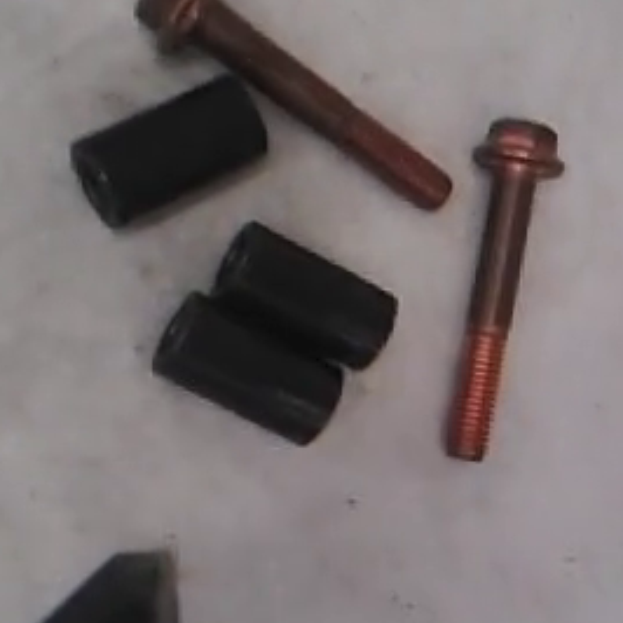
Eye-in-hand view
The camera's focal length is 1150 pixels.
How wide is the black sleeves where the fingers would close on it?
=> around 16 mm
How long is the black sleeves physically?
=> around 36 mm
